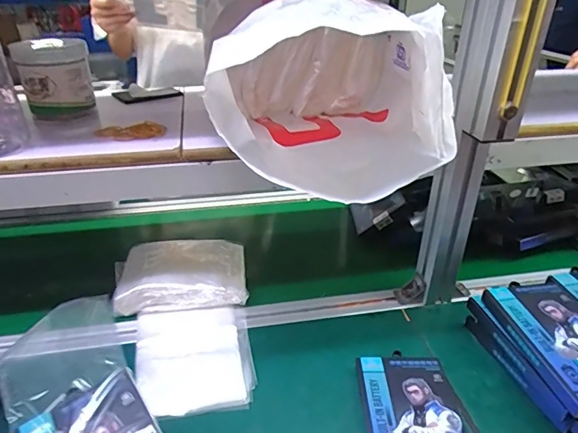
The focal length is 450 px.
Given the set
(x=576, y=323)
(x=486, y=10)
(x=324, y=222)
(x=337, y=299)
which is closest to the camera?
(x=486, y=10)

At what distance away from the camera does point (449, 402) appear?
46.2cm

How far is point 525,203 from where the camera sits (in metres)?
0.720

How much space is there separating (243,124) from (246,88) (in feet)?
0.599

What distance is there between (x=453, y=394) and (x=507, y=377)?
8.2 cm

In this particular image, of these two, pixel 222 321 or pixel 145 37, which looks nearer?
pixel 222 321

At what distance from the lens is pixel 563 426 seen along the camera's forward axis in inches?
17.52

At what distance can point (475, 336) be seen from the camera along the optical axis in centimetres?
56.2

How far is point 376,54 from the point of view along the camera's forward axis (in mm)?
565

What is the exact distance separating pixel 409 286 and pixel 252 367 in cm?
26.0

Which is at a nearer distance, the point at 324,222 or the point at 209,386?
the point at 209,386

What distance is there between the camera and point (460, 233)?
0.568 metres

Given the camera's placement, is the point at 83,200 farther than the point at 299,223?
No

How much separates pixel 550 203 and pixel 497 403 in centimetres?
42.1

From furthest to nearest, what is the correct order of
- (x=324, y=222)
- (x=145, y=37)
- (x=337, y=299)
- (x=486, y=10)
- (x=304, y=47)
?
(x=145, y=37), (x=324, y=222), (x=337, y=299), (x=304, y=47), (x=486, y=10)

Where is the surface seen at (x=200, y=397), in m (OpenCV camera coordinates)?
(-0.096, 0.197, 0.478)

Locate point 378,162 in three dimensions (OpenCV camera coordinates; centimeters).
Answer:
(9.2, -5.5, 46.4)

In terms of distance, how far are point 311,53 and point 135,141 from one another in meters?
0.240

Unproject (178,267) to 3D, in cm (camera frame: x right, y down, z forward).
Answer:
(-15.4, 7.1, 61.9)

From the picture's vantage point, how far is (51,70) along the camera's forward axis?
54.1cm

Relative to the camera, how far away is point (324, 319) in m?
0.596

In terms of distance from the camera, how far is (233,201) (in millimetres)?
912

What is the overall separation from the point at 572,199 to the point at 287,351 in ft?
1.885
